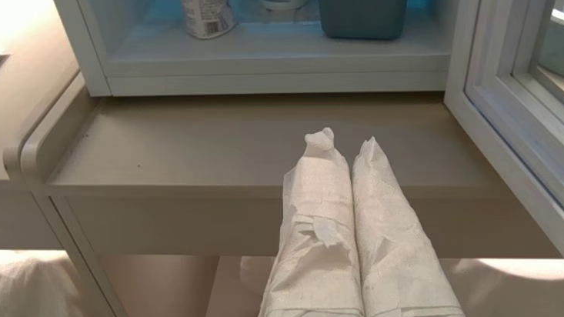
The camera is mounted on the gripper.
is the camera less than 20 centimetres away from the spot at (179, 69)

nope

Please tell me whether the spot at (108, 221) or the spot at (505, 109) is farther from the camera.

the spot at (108, 221)

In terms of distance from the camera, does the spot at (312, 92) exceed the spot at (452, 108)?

yep

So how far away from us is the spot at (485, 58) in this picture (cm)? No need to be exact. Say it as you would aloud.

thirty-seven centimetres

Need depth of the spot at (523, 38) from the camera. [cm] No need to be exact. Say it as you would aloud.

thirty-five centimetres

